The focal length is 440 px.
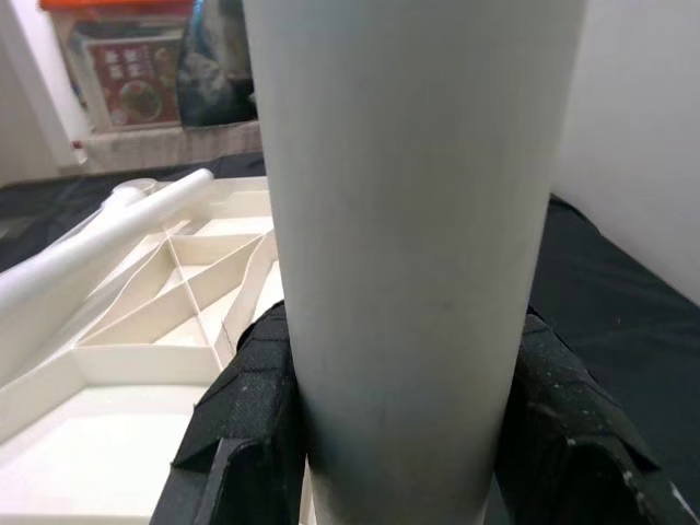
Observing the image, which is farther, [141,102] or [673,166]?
[141,102]

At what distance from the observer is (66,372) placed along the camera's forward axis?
11.86 inches

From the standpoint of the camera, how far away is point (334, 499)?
0.07 meters

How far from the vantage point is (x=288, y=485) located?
6.4 cm

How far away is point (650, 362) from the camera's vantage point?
0.30m

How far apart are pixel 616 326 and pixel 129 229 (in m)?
0.45

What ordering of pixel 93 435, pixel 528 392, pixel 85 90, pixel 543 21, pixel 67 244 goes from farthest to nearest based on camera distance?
pixel 85 90, pixel 67 244, pixel 93 435, pixel 528 392, pixel 543 21

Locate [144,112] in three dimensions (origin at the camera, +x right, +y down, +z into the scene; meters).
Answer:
(-0.461, -0.325, 0.994)

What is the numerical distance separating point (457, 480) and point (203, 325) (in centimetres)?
31.7

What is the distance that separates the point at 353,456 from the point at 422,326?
0.03 m

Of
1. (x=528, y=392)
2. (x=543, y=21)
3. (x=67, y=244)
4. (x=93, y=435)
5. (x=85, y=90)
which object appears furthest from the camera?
(x=85, y=90)

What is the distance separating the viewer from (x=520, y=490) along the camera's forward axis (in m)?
0.07

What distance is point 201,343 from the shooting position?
1.100 ft

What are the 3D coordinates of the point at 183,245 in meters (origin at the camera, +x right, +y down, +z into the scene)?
(-0.164, -0.011, 0.435)

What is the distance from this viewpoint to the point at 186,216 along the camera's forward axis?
1.663 feet

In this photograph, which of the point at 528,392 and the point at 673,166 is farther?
the point at 673,166

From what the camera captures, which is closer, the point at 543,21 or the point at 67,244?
the point at 543,21

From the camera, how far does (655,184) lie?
0.44 metres

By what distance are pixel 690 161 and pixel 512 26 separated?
46.5 centimetres

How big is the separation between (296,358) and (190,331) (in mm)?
311

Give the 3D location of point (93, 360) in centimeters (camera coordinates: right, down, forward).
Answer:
(-17.7, 7.2, 30.5)

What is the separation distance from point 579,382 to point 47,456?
311 millimetres

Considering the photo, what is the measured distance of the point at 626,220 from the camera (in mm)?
480
